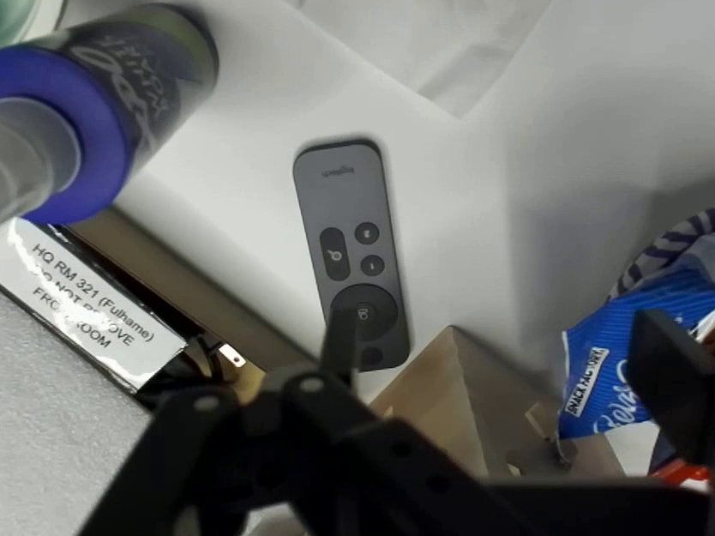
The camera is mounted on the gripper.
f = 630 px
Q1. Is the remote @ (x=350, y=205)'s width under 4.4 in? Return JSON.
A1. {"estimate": true}

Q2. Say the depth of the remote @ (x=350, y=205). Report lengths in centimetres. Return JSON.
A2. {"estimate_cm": 32.8}

